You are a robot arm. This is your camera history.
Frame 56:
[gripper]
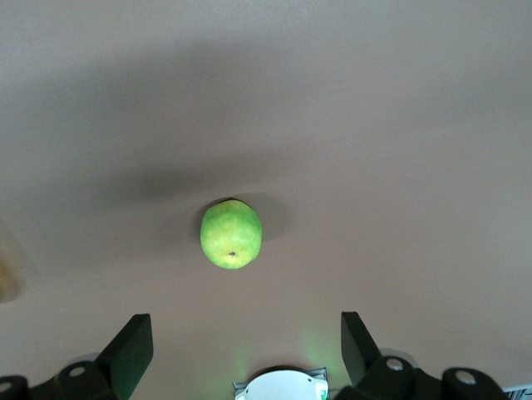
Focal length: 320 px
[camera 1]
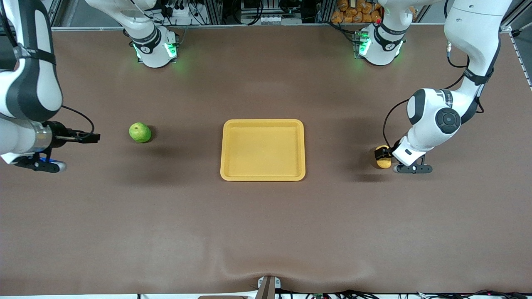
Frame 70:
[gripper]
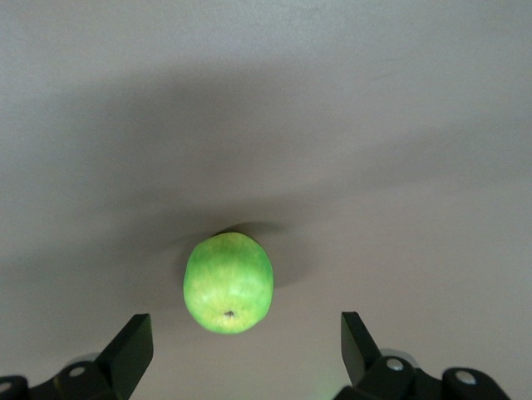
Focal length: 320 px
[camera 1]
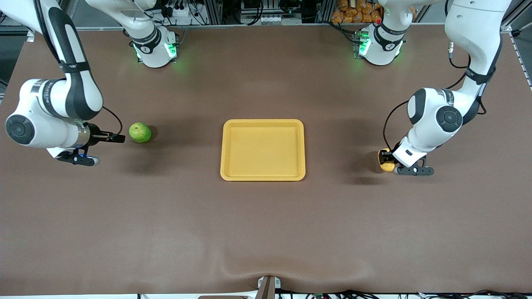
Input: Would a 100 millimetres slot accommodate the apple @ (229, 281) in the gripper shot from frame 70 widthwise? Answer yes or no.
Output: Yes
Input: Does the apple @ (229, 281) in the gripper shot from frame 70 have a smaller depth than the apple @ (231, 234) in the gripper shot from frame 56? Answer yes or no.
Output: Yes
